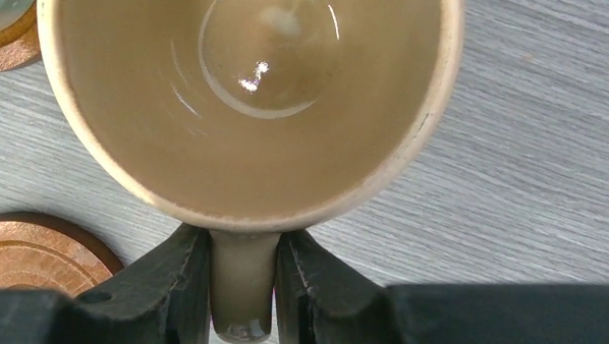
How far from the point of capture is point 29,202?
19.6 cm

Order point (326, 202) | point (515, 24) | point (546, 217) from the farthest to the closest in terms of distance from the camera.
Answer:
point (546, 217), point (515, 24), point (326, 202)

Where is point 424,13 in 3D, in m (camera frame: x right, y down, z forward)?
(0.024, -0.033, 0.094)

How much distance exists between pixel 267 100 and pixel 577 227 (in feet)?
0.513

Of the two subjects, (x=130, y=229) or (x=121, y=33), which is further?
(x=130, y=229)

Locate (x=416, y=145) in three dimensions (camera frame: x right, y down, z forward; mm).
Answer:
(22, -5, 91)

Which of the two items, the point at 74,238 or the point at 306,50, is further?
the point at 74,238

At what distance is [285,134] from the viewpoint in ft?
0.434

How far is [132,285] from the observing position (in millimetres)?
78

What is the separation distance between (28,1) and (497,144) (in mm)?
201

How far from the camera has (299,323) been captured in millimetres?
75

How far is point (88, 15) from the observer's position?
0.304 ft

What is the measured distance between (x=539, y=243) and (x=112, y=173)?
0.630 feet

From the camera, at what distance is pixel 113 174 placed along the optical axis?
9.2 centimetres

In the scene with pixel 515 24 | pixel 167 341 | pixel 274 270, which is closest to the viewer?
pixel 167 341

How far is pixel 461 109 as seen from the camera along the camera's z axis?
0.193 metres

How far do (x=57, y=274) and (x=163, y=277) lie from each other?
0.483ft

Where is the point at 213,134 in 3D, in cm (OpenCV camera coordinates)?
(-2.7, -1.1, 12.8)

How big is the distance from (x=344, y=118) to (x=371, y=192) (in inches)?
1.29

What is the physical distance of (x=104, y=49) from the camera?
100 millimetres

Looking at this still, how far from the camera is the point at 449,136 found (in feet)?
0.643

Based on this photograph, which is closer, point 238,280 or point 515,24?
point 238,280

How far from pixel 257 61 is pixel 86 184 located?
11.0cm
